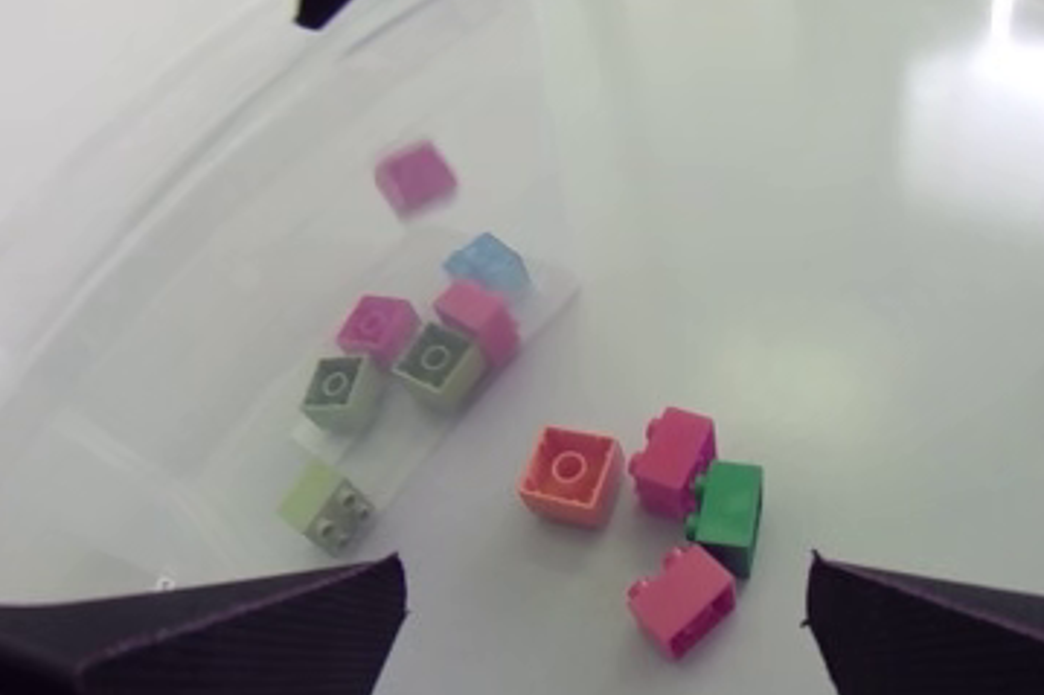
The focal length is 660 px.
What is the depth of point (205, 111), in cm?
26.5
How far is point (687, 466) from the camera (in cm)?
23.3
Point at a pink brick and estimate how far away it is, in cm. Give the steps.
Position in the image: (679, 600)
Edge pixels: (647, 630), (718, 566)
Size in pixels = sqrt((718 - 647)^2 + (630 - 566)^2) = 96 px
True size: about 3.1 cm
Depth = focal length * true size / size in pixels = 660 * 3.1 / 96 = 21.3 cm
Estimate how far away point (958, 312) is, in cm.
28.4
